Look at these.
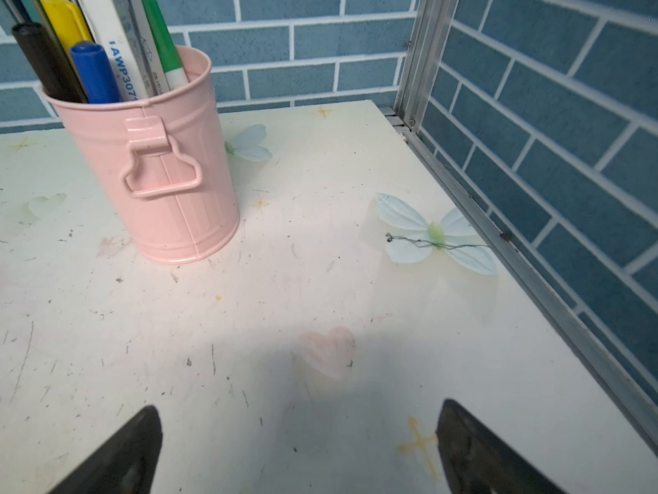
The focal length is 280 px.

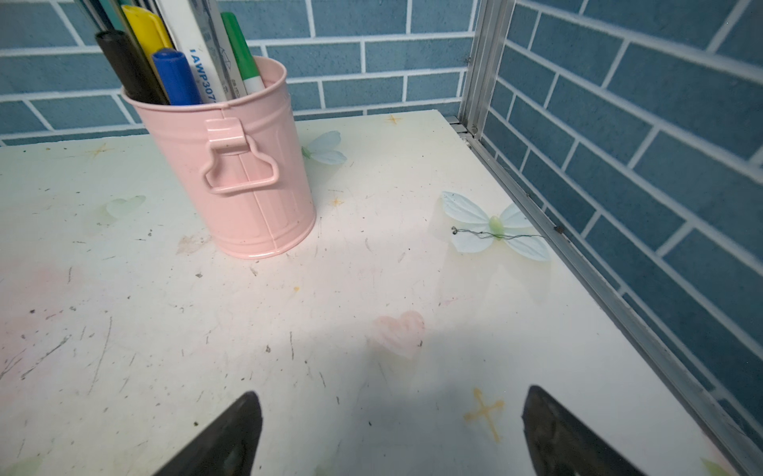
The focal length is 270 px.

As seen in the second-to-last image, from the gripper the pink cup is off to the left.
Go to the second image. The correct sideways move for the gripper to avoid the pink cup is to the right.
